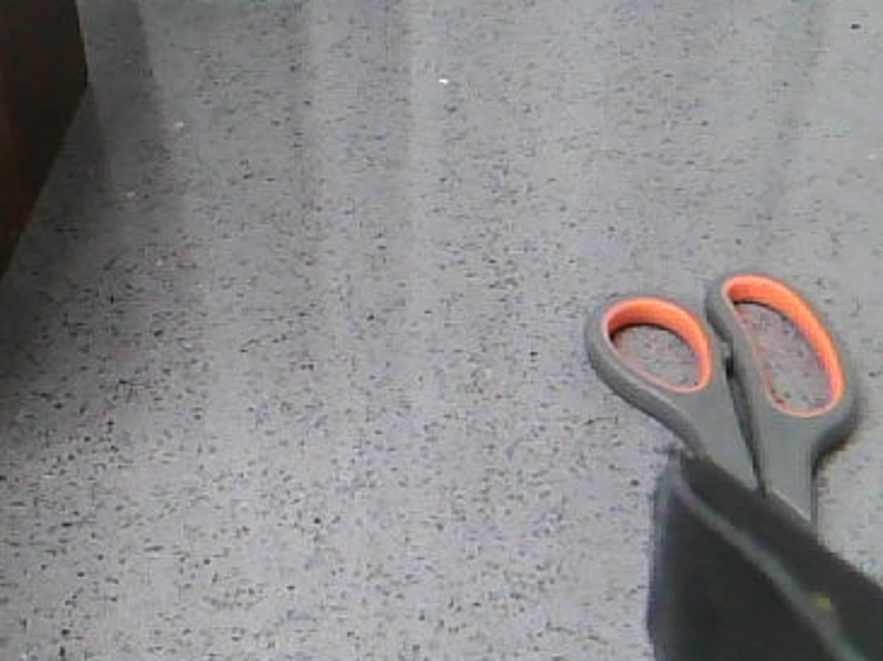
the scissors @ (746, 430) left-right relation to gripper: Right.
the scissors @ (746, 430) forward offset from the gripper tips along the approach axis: 205 millimetres.
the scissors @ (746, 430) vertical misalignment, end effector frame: Down by 106 millimetres.
